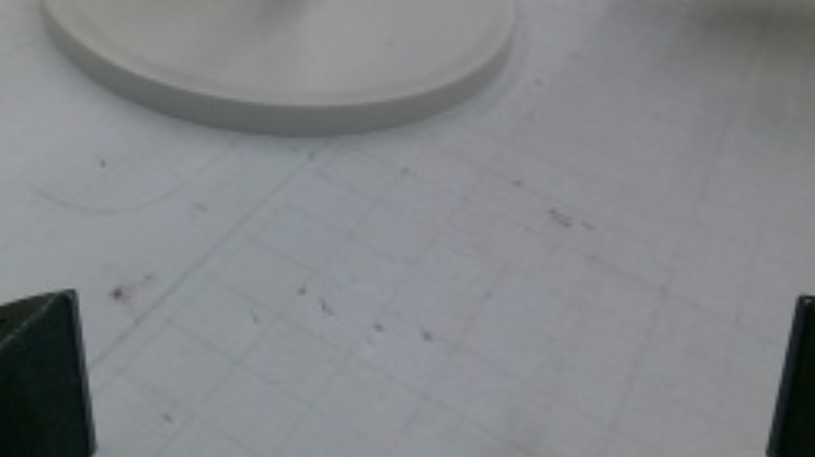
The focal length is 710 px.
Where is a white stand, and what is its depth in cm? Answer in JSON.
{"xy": [349, 44], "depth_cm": 28.4}
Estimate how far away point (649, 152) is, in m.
0.278
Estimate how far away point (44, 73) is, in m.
0.268
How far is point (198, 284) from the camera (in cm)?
20.8
